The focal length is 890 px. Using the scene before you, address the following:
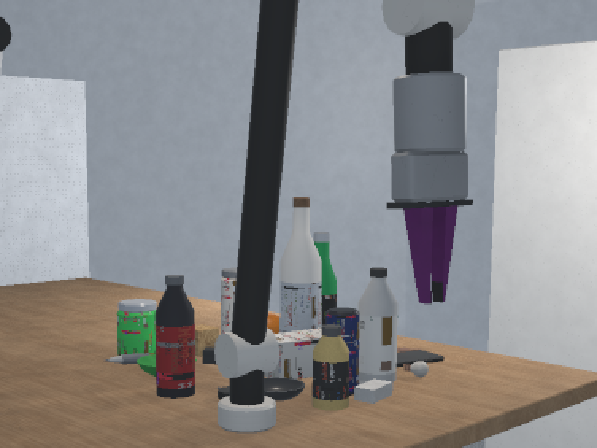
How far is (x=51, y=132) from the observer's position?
8.677ft

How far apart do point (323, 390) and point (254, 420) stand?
0.500 ft

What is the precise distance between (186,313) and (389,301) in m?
0.340

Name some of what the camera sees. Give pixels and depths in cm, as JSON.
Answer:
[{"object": "block", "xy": [373, 391], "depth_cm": 135.3}, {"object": "jar", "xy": [137, 326], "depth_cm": 161.1}, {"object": "bottle", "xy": [331, 370], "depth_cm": 130.9}]

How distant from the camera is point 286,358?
1483 mm

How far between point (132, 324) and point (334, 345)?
0.463 metres

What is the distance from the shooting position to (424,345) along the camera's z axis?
1.782 metres

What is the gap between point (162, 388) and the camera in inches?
54.14

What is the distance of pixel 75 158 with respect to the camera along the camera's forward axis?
8.875 ft

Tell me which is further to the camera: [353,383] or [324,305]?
[324,305]

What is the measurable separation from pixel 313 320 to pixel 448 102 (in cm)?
78.1

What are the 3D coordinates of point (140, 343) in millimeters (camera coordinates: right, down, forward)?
(-289, 219, 1615)

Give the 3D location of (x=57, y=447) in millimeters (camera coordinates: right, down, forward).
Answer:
(-311, 288, 1133)

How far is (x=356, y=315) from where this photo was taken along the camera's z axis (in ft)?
4.562

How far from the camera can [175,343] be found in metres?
1.365

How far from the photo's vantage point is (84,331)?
1899mm
